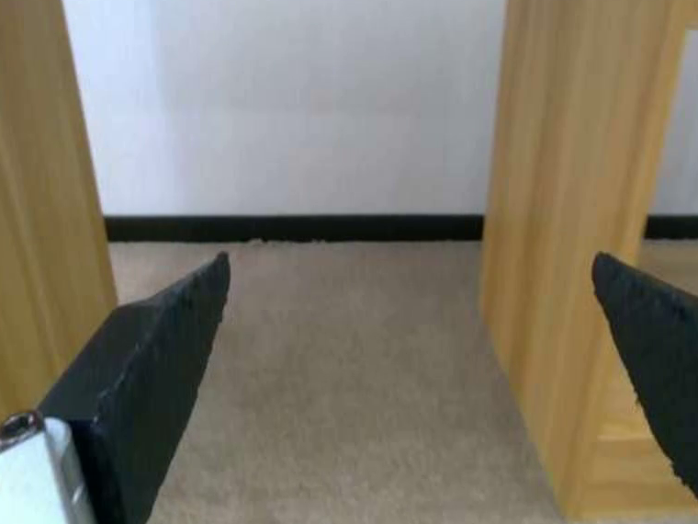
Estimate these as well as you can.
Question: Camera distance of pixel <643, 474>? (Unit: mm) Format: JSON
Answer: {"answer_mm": 460}

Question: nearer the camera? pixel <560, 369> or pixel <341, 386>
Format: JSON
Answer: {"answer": "pixel <560, 369>"}

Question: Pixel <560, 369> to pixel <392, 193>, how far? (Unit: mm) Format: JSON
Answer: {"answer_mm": 567}

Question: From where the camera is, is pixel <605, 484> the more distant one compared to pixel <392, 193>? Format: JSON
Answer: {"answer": false}

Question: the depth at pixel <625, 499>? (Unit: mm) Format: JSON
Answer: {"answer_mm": 474}

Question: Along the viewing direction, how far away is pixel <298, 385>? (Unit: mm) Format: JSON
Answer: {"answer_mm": 668}

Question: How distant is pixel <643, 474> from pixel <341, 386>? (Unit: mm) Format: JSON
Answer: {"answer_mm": 394}

